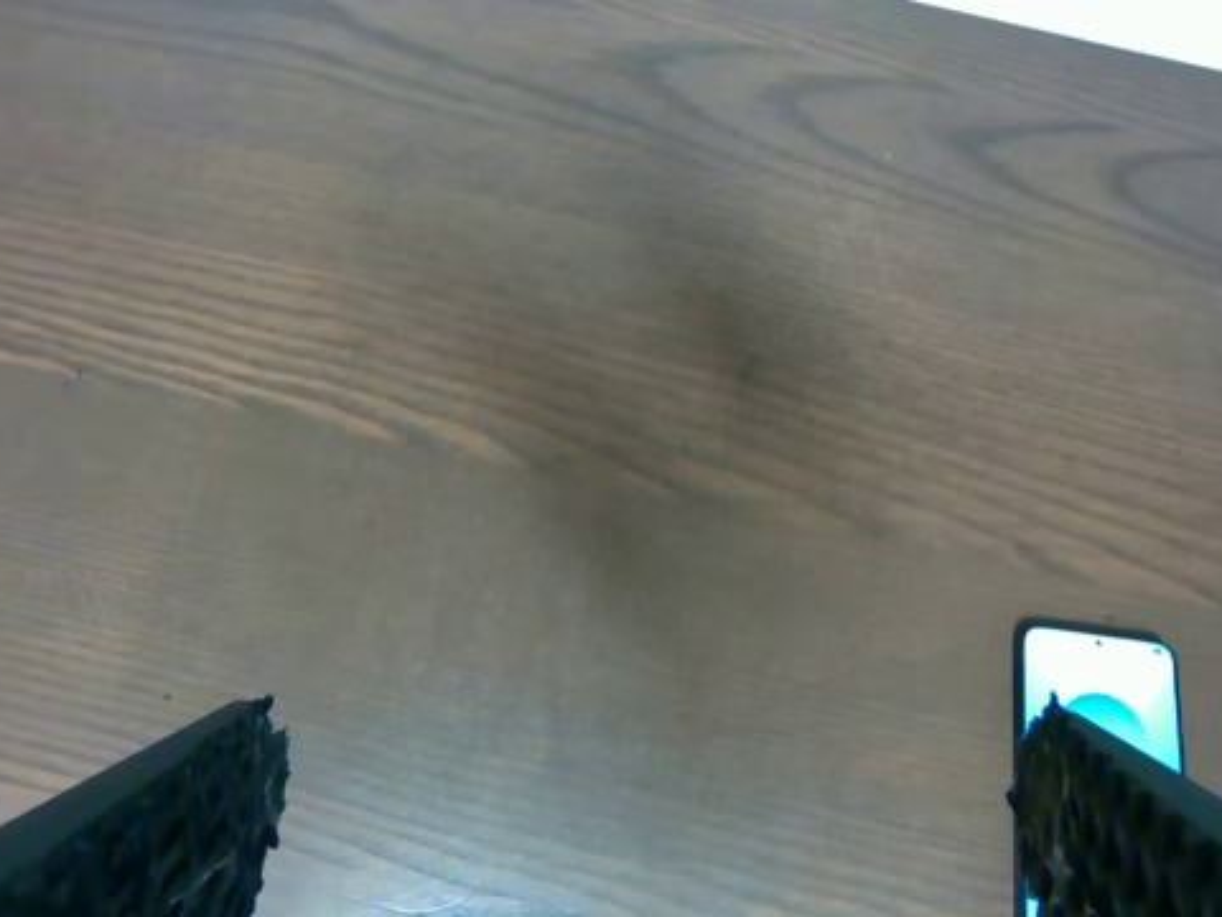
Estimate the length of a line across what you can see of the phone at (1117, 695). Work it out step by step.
True size: about 7.7 cm
Edges: (1013, 680), (1179, 705)
Size in the image = sqrt((1179 - 1013)^2 + (705 - 680)^2) = 168 px
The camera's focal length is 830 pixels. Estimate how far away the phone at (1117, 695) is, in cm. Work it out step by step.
Depth = focal length * true size / size in the image = 830 * 7.7 / 168 = 38.0 cm
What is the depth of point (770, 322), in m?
0.430
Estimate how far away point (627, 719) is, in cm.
35.9
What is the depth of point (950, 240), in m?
0.457
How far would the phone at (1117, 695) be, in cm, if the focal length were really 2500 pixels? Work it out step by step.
Depth = focal length * true size / size in the image = 2500 * 7.7 / 168 = 114.6 cm
